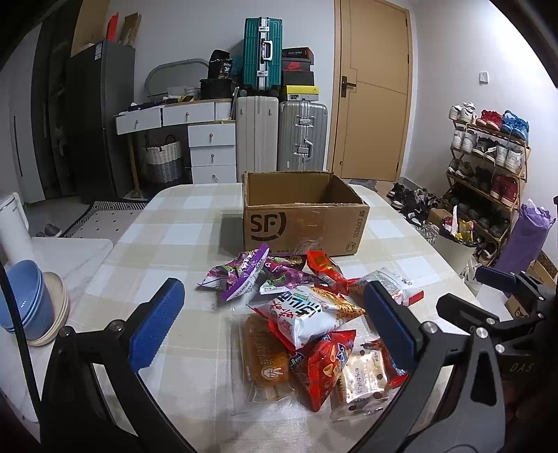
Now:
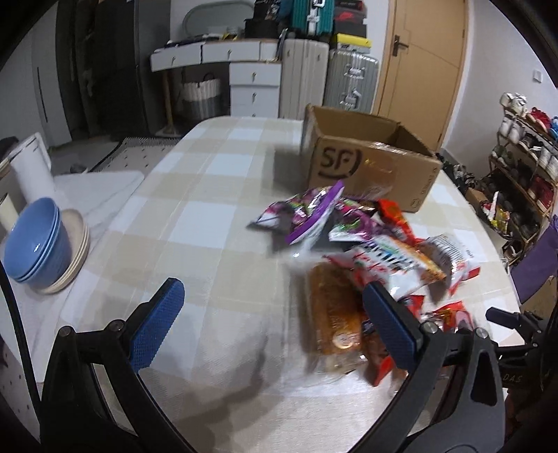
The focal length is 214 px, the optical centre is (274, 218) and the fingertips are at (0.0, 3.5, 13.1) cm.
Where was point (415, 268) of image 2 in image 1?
[324, 310]
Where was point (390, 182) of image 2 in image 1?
[319, 234]
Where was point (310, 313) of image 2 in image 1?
[242, 354]
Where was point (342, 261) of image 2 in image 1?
[263, 311]
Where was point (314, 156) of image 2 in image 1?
[245, 223]
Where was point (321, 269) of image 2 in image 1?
[251, 319]
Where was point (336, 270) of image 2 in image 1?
[262, 319]
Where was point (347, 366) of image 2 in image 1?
[280, 395]
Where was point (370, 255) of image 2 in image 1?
[283, 304]
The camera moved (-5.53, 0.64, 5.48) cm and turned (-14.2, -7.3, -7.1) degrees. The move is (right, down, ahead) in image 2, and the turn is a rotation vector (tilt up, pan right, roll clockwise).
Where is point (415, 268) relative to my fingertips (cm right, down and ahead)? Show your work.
Same point in image 1: (324, 310)
Lens distortion: too large to triangulate
Depth by eye ≈ 15.6 cm
Right of the camera ≈ 12.5 cm
Down from the camera ≈ 4.5 cm
Offset = (right, down, depth) − fingertips = (12.5, 4.5, 15.6) − (0.0, 3.5, 13.1) = (12.5, 1.0, 2.5) cm
Between the fingers? no
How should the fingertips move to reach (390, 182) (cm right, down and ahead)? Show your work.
Same point in image 1: (319, 234)
Lens distortion: too large to triangulate
Depth by eye ≈ 29.9 cm
Right of the camera ≈ 18.2 cm
Down from the camera ≈ -5.6 cm
Offset = (right, down, depth) − fingertips = (18.2, -5.6, 29.9) − (0.0, 3.5, 13.1) = (18.2, -9.1, 16.8) cm
Between the fingers? no
